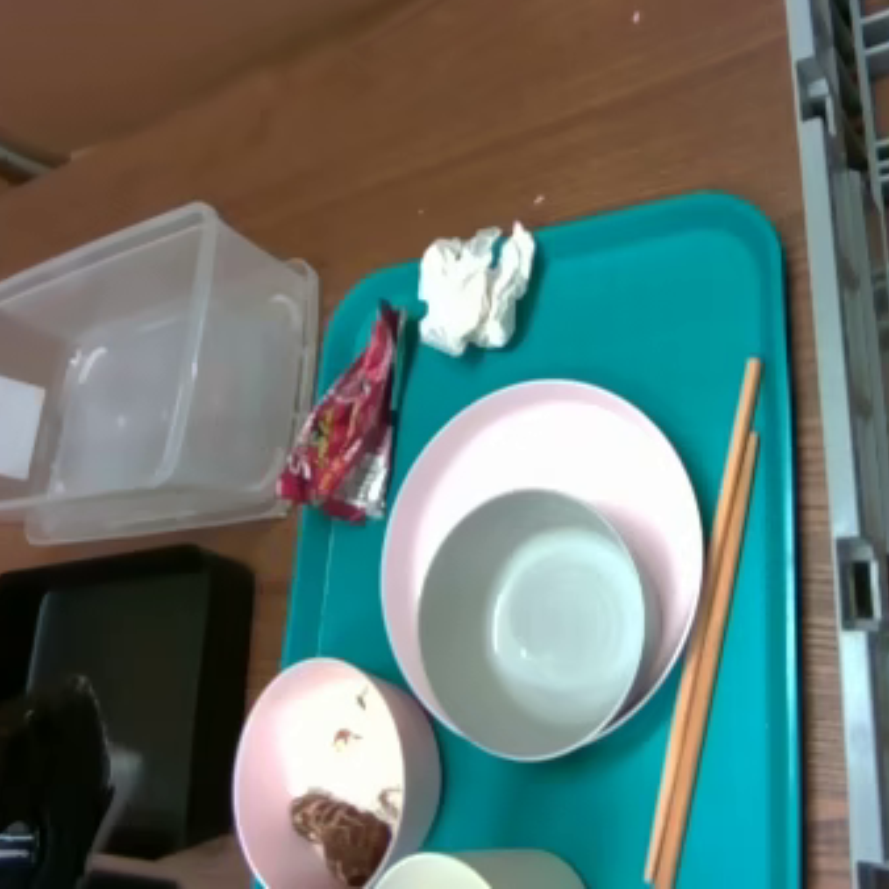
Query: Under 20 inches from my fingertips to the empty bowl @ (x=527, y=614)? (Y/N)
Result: Y.
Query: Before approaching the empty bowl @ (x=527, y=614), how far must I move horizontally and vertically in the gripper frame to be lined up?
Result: 0.4 inches to the right, then 8.0 inches down.
